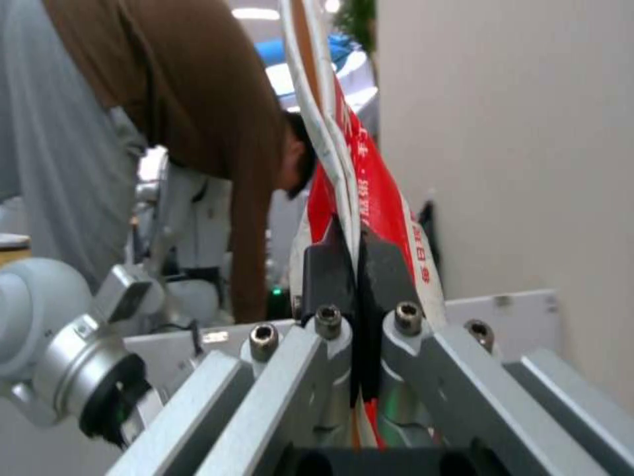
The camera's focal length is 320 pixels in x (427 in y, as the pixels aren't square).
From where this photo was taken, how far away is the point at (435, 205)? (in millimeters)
1401 millimeters.
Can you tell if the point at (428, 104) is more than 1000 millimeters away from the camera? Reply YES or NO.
YES
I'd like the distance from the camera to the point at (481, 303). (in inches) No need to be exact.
About 31 inches from the camera.
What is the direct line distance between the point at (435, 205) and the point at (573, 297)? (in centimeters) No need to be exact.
About 64 centimeters.
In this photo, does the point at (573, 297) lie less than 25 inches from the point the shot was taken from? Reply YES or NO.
NO
